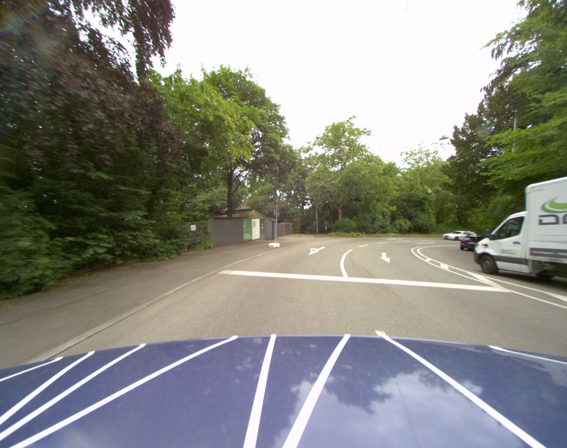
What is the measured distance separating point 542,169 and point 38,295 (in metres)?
16.0

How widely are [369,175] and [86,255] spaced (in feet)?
84.8

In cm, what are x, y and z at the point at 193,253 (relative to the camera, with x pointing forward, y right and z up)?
(1150, -486, -159)

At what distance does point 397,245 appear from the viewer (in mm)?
24187

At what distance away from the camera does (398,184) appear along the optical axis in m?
40.8

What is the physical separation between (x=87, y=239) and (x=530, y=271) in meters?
12.8

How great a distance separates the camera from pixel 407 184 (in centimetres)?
3961

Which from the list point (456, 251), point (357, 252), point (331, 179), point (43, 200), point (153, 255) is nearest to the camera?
point (43, 200)

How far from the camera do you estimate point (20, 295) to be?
3.98 metres

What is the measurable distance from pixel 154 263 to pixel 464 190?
23.7 metres

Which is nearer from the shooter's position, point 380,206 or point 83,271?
point 83,271

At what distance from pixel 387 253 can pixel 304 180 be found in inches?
915

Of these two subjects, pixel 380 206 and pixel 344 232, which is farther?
pixel 380 206

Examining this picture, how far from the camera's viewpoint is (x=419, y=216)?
37.7m

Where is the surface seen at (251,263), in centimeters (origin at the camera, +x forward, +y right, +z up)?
(920, -139, -168)

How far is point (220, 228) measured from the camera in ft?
46.9

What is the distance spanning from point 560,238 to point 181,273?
1069 centimetres

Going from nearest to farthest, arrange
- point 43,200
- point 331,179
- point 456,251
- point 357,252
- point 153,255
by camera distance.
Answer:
point 43,200
point 153,255
point 357,252
point 456,251
point 331,179

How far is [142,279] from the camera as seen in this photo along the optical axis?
618 cm

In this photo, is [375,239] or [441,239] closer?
[375,239]

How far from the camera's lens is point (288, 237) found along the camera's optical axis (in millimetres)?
28497

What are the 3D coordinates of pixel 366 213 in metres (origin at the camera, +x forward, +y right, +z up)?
(32.44, 12.09, 1.54)

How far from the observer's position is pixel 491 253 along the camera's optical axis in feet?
26.8
